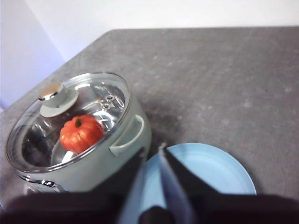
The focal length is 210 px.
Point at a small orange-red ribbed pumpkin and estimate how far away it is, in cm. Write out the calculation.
Position in the image: (81, 132)
Edges: (62, 145), (97, 121)
Apparent span = √((97 − 62)² + (145 − 121)²) = 42 px
Actual span ≈ 7.8 cm
Depth = focal length × actual span ÷ apparent span = 210 × 7.8 ÷ 42 = 39.0 cm
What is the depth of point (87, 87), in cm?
46.4
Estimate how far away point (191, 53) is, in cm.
66.0
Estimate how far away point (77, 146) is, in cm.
39.1
